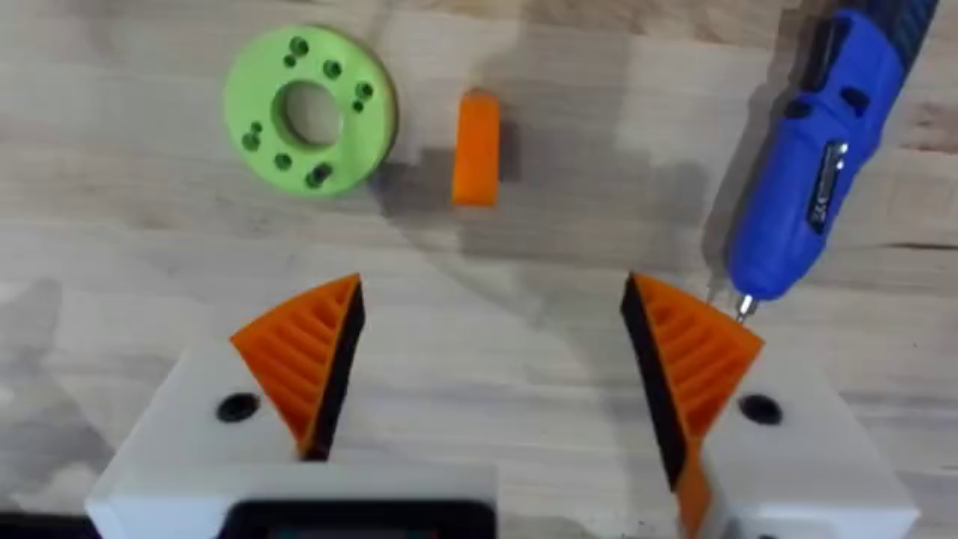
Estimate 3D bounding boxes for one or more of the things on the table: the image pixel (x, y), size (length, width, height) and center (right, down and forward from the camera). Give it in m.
orange plastic block: [476, 175], [0.043, 0.020, 0.089], [0.000, -0.066, 0.275] m
green plastic disc: [362, 90], [0.089, 0.086, 0.022], [-0.090, -0.088, 0.302] m

